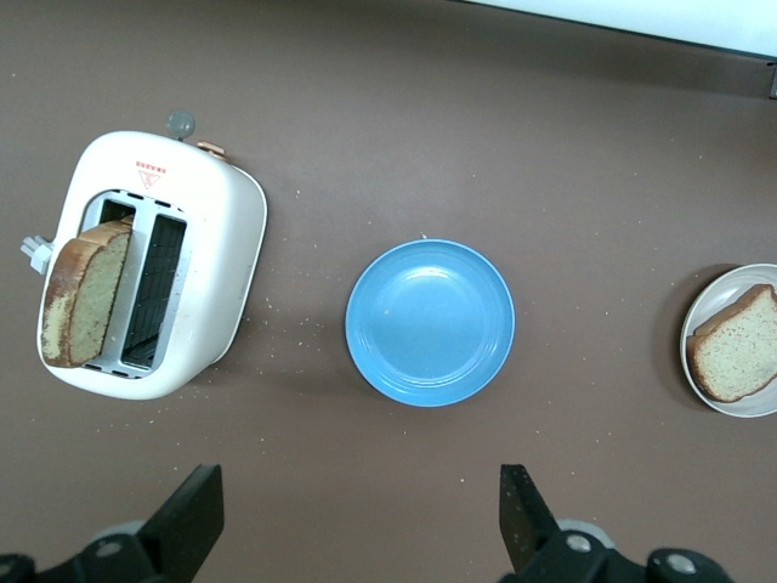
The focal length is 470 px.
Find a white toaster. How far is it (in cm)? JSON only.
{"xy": [219, 243], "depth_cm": 38.8}
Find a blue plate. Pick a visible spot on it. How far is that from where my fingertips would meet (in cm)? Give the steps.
Where the fingertips would meet: pixel (363, 474), depth ≈ 16.4 cm
Blue plate: pixel (430, 321), depth ≈ 56.4 cm
Ahead = object depth - fingertip depth = 56.4 - 16.4 = 40.0 cm
Right of the fingertips ≈ 5.5 cm
Down from the fingertips ≈ -3.3 cm
Distance = √(ahead² + right² + down²) = √(40.0² + 5.5² + (-3.3)²) = 40.5 cm
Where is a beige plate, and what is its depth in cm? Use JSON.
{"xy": [725, 408], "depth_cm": 60.1}
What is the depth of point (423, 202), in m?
0.556
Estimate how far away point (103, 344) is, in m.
0.388
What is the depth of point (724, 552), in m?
0.648
